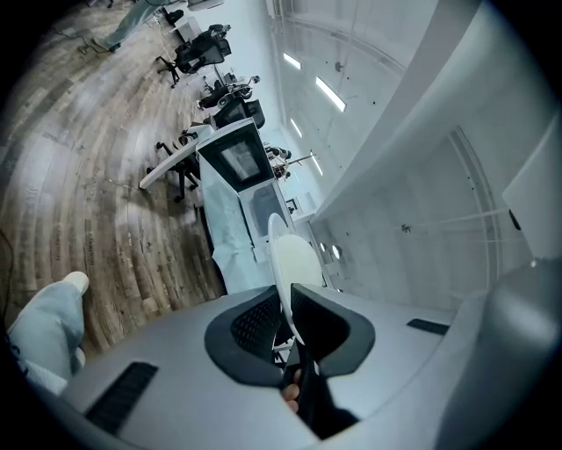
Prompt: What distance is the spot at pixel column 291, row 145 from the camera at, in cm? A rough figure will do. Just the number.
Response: 397

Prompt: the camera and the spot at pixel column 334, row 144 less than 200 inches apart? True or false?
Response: true

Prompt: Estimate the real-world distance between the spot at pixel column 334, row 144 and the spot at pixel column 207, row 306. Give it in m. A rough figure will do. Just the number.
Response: 3.66

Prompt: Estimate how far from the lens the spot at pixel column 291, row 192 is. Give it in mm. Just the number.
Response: 3932

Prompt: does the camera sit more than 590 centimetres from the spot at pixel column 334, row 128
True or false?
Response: false

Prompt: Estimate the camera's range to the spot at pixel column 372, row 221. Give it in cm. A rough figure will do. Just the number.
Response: 233

